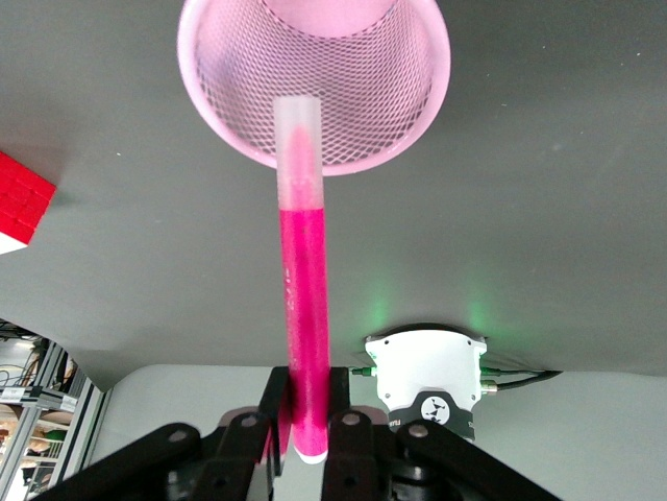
I need to know which is nearer the camera, the pink cup at <386, 103> or the pink marker at <303, 272>.
Answer: The pink marker.
Depth of the surface at <538, 378> from the viewer?
Answer: Around 74.4 centimeters.
Estimate how far from the lens the surface at <582, 167> is.
Answer: Around 29.9 centimeters.
What's the as-the-crow-flies distance from the pink cup at <386, 103> to the pink marker at <303, 272>?
Answer: Around 8.7 centimeters.
How far is the surface at <443, 277> from where the picture was taken?
Answer: Around 45.8 centimeters.
